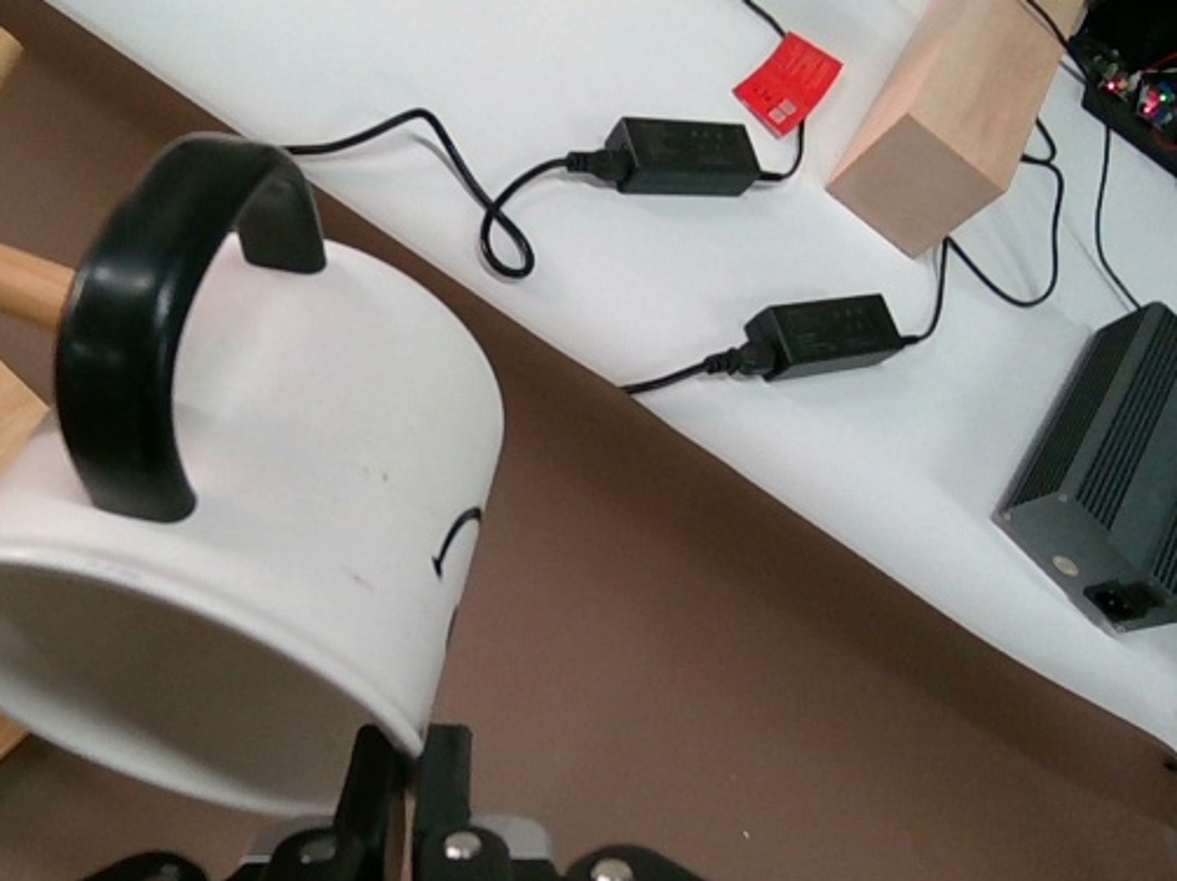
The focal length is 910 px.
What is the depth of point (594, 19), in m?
0.70
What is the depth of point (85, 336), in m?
0.11
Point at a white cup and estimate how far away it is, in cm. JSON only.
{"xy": [207, 579], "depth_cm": 12.7}
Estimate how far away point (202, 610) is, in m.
0.13
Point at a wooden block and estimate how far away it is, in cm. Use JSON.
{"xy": [941, 139], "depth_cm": 64.6}
